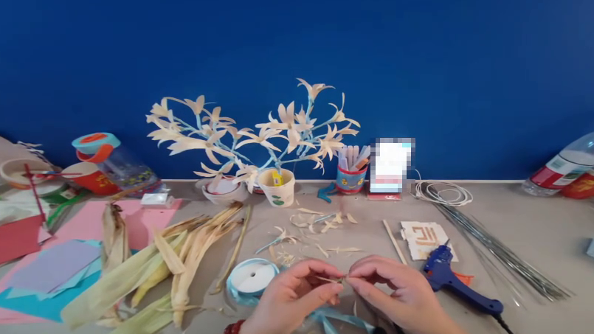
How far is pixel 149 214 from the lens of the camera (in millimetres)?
518

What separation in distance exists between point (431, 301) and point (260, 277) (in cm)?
24.5

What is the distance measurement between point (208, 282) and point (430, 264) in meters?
0.365

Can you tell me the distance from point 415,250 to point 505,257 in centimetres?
15.6

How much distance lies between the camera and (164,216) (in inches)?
20.04

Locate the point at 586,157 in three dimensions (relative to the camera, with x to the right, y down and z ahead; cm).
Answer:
(54.9, -2.5, 39.7)

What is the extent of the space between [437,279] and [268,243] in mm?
291

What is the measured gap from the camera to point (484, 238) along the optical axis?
384 mm

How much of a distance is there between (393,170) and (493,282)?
1.006ft

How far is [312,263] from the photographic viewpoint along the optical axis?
252 mm

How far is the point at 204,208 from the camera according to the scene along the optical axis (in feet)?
1.713

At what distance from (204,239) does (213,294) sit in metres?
0.118

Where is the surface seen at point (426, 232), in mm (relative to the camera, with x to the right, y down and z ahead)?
(248, 165, 404)

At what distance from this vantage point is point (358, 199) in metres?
0.504

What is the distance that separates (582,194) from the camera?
444mm

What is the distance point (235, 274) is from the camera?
0.346 metres

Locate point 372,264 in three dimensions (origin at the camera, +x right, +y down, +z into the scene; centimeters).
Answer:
(8.6, 14.7, 24.0)

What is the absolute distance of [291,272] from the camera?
0.813 feet
